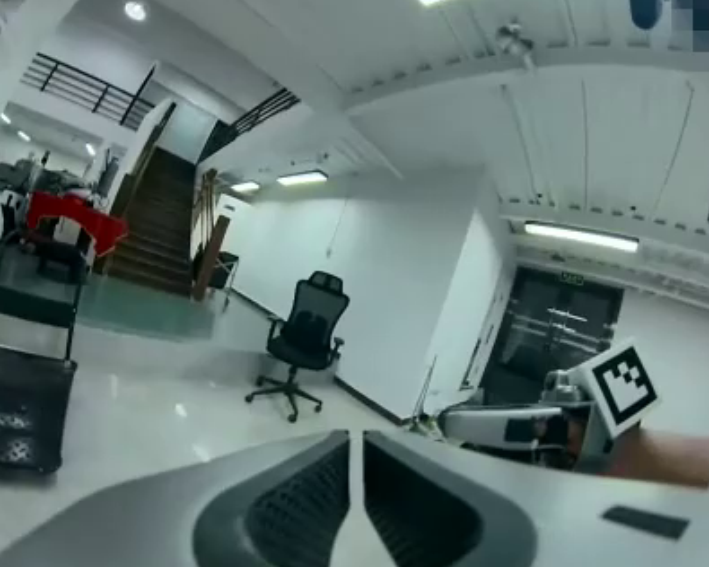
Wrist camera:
Prompt: Please tell me the depth of the spot at (530,157) as seen from the camera. (in m) Roughly is fine. Just the number.
Response: 2.1

Prompt: Please tell me the depth of the spot at (498,128) as seen from the camera. (in m) Roughly is fine. Just the number.
Response: 2.0

Prompt: Please tell me the depth of the spot at (205,104) as seen from the camera. (in m) Roughly is fine. Just the number.
Response: 6.7

Prompt: Please tell me the depth of the spot at (284,72) as seen from the camera. (in m) Roughly is fine. Just the number.
Response: 1.9

Prompt: Please tell me the depth of the spot at (548,173) as seen from the camera. (in m) Roughly is fine. Just the number.
Response: 2.2

Prompt: Please tell me the depth of the spot at (410,225) as seen from the camera. (in m) Roughly is fine. Just the number.
Response: 3.0

Prompt: Give me the range from the camera to the spot at (446,243). (in m) Roughly is fine. Just the number.
Response: 2.7

